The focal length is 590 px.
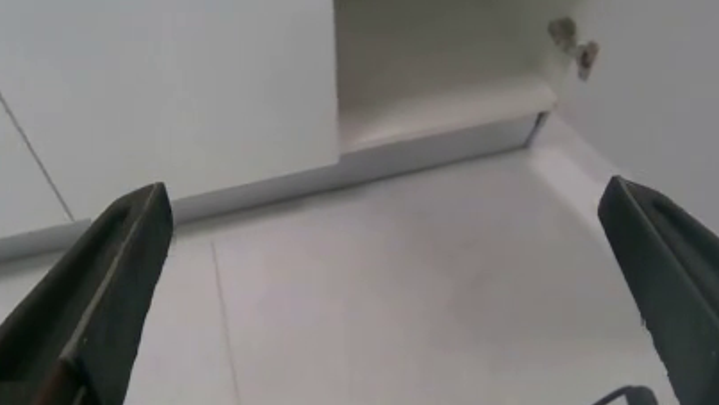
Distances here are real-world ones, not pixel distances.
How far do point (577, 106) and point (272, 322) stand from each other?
562 mm

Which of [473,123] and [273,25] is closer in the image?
[273,25]

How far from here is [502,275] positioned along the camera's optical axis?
88.4 cm

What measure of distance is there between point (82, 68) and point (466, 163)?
63.6 centimetres

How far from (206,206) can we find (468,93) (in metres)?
0.455

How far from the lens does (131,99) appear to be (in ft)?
2.263

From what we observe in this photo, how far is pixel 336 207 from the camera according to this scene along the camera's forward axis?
0.961 m

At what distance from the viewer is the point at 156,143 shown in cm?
74.7

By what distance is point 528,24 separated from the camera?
95.9cm

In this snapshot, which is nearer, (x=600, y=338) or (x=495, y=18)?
(x=600, y=338)

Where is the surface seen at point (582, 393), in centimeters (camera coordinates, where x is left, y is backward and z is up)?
(-29.3, -76.5, -25.3)

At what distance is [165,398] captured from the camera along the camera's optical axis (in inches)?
29.26

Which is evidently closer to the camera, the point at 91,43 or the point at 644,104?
the point at 91,43

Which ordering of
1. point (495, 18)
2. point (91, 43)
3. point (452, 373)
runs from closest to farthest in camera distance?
point (91, 43) < point (452, 373) < point (495, 18)

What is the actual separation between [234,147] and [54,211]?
0.258 metres

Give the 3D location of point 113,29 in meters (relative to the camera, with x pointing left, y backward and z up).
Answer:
(0.265, -0.624, 0.185)

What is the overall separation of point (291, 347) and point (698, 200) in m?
0.570

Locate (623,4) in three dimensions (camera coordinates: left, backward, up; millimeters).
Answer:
(-342, -773, 256)

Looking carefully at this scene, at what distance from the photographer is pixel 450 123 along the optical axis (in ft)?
2.983

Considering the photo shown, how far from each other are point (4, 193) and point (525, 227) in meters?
0.753

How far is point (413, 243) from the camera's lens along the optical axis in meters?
0.919

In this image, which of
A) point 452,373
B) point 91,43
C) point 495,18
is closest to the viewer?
point 91,43

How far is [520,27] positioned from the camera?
981 mm
